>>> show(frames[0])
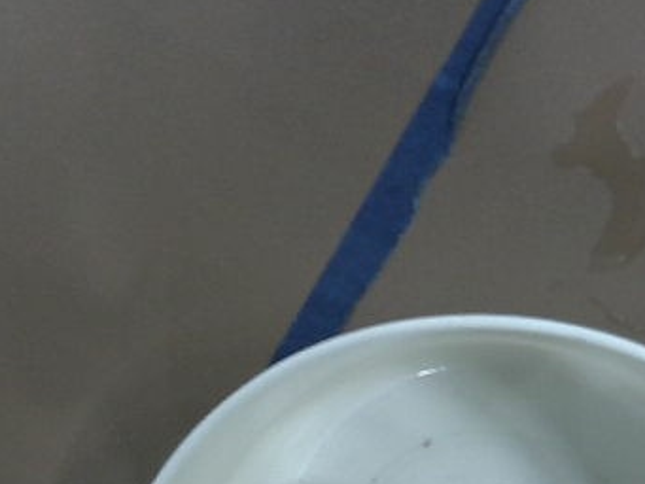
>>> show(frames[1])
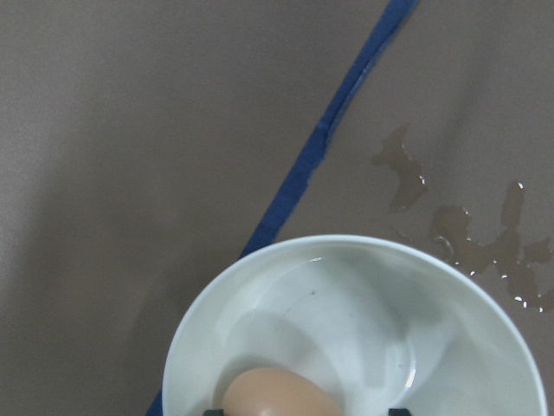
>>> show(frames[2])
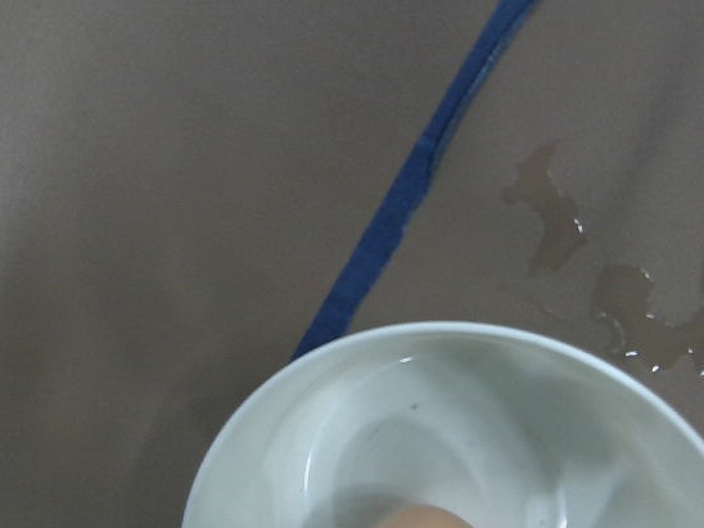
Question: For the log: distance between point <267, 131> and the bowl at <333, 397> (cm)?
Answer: about 7.6 cm

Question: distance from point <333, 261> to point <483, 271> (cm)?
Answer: about 4.1 cm

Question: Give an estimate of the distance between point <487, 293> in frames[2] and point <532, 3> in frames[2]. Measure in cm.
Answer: about 7.5 cm

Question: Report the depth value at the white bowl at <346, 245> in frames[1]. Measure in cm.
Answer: about 16.3 cm

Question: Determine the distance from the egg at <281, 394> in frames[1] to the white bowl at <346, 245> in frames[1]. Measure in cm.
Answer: about 6.3 cm

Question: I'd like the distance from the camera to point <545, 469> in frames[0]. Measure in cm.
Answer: about 16.7 cm

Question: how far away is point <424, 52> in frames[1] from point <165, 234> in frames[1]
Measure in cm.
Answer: about 13.2 cm

